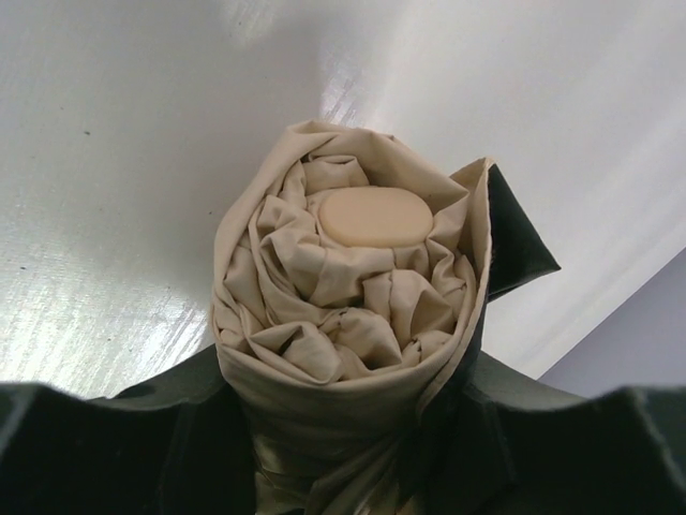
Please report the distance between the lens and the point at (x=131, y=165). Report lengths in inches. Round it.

Close to 3 inches.

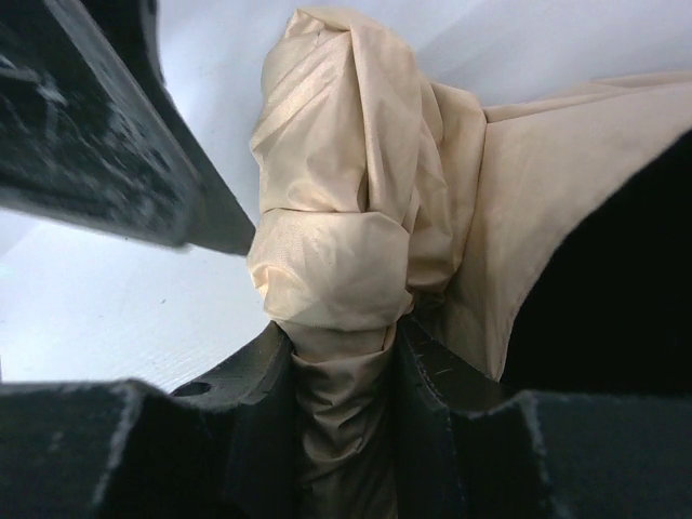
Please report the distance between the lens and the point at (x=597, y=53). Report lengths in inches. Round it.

Close to 6 inches.

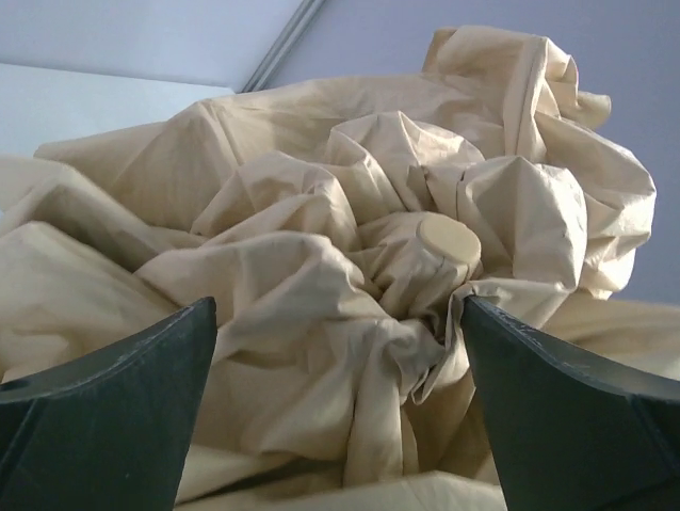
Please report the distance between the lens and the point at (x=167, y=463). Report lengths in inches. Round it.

Close to 4 inches.

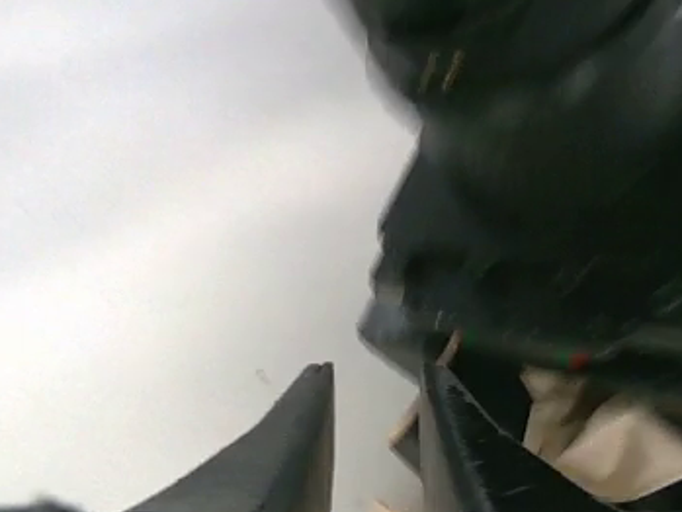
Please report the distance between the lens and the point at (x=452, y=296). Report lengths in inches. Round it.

Close to 6 inches.

